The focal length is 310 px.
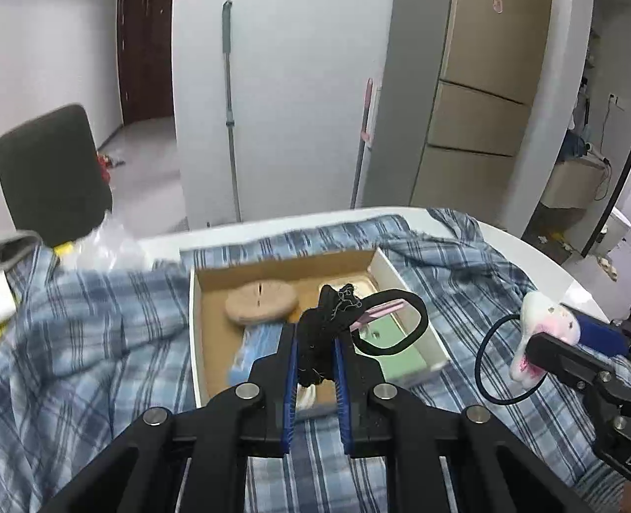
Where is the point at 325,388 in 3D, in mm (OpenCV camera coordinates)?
(10, 130, 281)

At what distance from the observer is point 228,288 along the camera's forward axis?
363 mm

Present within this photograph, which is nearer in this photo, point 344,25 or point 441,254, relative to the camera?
point 441,254

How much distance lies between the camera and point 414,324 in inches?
12.91

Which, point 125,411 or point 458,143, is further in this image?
point 458,143

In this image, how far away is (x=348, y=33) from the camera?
1.063m

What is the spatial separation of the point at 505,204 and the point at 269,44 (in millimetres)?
1431

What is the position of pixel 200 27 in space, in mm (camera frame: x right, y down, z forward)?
(-464, -924, 906)

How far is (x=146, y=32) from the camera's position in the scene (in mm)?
2463

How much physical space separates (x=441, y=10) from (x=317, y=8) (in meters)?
0.529

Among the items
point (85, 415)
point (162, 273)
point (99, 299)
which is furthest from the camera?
point (162, 273)

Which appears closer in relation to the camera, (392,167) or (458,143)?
(458,143)

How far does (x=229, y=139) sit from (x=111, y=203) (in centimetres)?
59.0

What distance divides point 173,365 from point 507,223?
71.00 inches

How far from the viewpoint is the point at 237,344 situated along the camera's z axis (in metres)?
0.308

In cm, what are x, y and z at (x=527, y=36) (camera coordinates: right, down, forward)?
(80.9, -83.4, 71.0)

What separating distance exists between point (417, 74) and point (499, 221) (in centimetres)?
98.3

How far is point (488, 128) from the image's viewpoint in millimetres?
976

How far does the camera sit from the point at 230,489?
4.6 cm

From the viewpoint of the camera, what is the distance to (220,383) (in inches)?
10.68

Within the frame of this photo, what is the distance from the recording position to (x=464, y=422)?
0.064 metres

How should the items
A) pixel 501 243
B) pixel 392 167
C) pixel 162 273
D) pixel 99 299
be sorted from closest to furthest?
1. pixel 99 299
2. pixel 162 273
3. pixel 501 243
4. pixel 392 167

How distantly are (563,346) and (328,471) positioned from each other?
0.213 m
